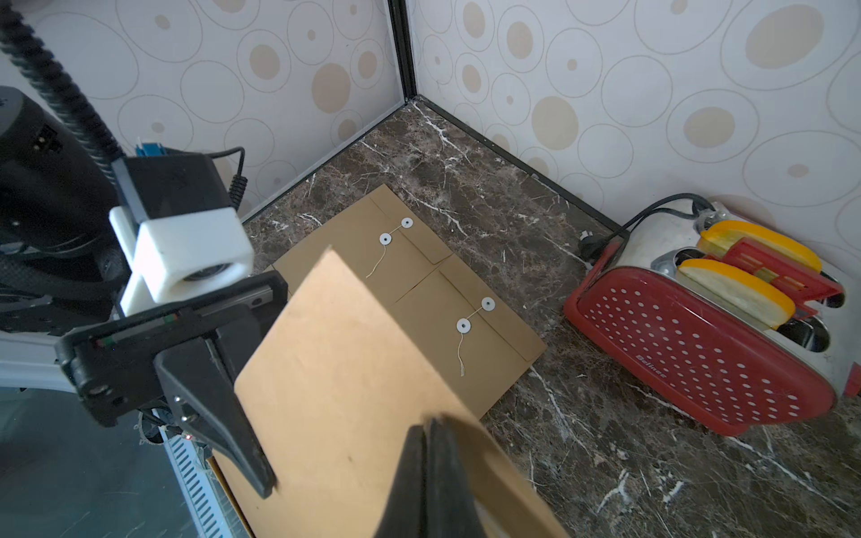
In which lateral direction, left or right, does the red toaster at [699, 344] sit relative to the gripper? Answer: Right.
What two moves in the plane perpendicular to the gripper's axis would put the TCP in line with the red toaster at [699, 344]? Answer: Right by 12.5 inches and down by 5.8 inches.
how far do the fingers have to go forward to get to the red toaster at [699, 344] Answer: 8.6 inches.
